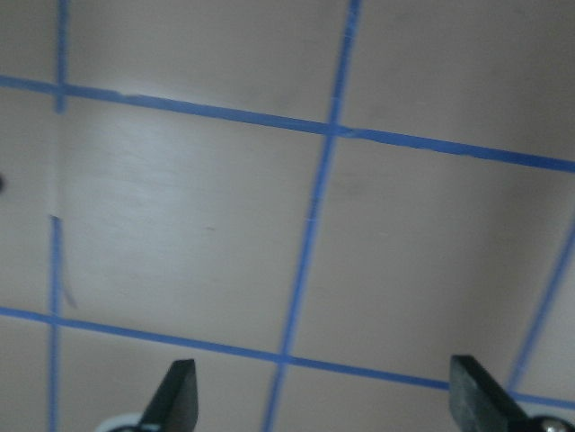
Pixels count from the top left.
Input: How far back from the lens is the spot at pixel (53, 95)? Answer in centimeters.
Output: ~37.7 centimeters
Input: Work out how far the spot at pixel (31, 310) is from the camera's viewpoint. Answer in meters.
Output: ~0.443 meters
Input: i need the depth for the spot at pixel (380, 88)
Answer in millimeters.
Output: ~357 millimeters
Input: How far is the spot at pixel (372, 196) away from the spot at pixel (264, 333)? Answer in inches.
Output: ~7.0 inches
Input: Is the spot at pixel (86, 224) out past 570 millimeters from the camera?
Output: no
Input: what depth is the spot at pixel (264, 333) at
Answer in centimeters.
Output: ~43.2 centimeters
